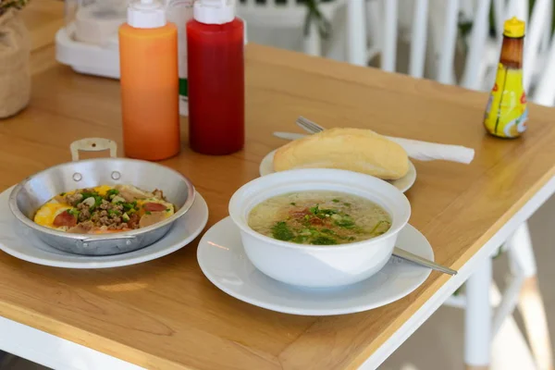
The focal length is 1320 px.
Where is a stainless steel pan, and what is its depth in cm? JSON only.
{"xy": [92, 178], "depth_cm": 136.0}
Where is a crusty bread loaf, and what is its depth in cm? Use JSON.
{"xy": [345, 154], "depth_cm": 137.8}
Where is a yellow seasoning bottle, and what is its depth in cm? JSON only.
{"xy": [509, 87], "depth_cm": 153.2}
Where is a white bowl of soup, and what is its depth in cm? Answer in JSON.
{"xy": [318, 226], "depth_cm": 120.5}
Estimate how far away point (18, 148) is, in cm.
150.0
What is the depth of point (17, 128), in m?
1.561
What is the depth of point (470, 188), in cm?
142.8
